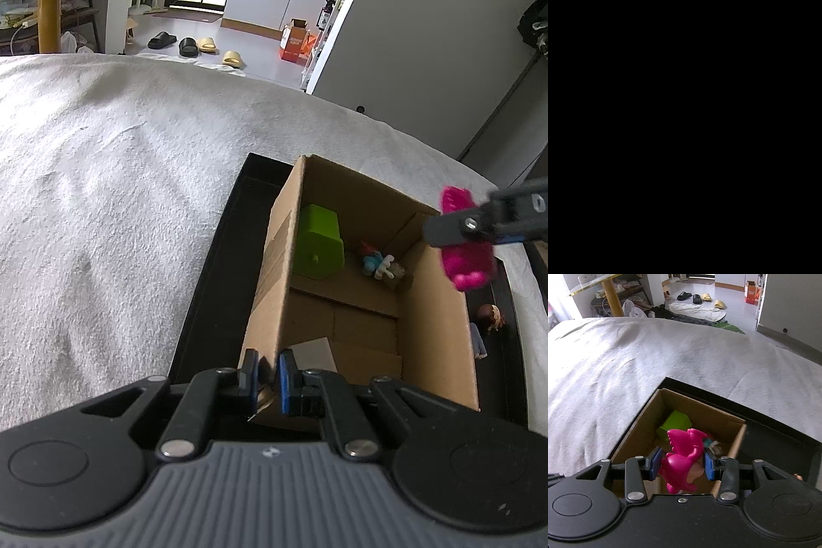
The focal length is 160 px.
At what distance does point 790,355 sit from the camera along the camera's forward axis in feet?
1.379

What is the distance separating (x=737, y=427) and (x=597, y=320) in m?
0.892

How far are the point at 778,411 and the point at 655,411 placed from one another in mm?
287

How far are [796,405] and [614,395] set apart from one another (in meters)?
0.489

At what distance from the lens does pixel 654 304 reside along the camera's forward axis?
1406 millimetres

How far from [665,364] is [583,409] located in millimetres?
272

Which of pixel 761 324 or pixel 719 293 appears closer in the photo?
pixel 761 324

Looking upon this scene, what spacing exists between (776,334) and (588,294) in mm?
1867

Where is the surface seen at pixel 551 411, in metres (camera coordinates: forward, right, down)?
(0.395, -0.460, -0.003)

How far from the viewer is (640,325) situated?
1.874 ft

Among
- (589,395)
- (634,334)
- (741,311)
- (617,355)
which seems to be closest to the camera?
(589,395)

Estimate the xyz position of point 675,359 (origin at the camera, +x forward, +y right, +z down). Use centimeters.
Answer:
(44.2, -2.8, -15.2)

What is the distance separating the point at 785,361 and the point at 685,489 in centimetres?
48.9

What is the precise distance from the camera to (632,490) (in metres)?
0.060

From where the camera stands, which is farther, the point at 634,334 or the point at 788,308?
the point at 788,308

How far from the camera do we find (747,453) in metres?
0.291

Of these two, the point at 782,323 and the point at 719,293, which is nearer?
the point at 782,323

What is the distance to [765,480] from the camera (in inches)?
2.57

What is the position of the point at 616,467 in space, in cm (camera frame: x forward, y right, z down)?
(8.6, -4.3, 3.5)

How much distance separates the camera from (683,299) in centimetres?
159.8

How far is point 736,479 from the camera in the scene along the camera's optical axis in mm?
69

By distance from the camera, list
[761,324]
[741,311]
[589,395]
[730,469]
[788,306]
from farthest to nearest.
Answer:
[741,311] > [761,324] > [788,306] > [589,395] > [730,469]

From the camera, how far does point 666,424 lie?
0.269 meters
